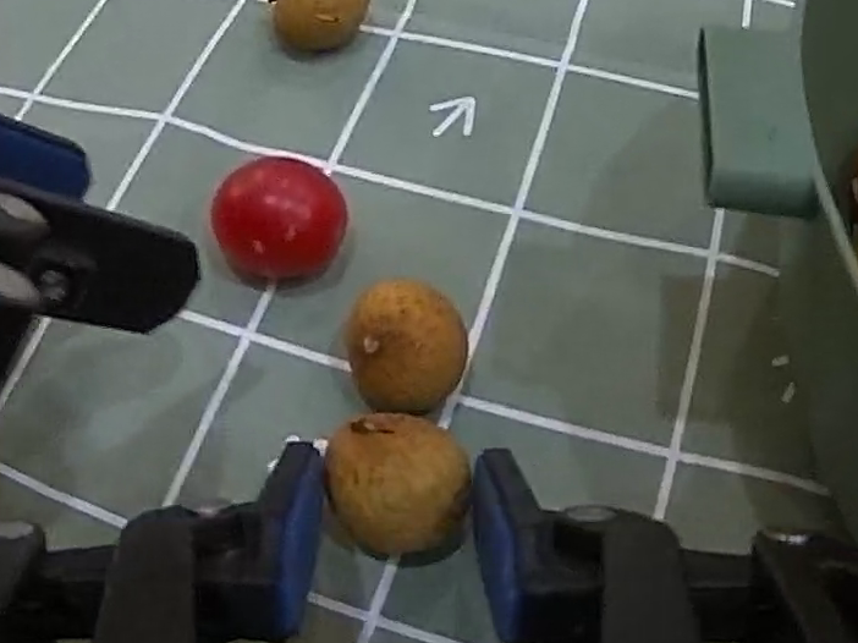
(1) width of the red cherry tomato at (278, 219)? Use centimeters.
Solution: The physical width of the red cherry tomato at (278, 219) comes out to 3.1 cm.
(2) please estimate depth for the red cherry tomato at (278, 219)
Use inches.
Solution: From the viewpoint of this photo, the red cherry tomato at (278, 219) is 7.6 in away.
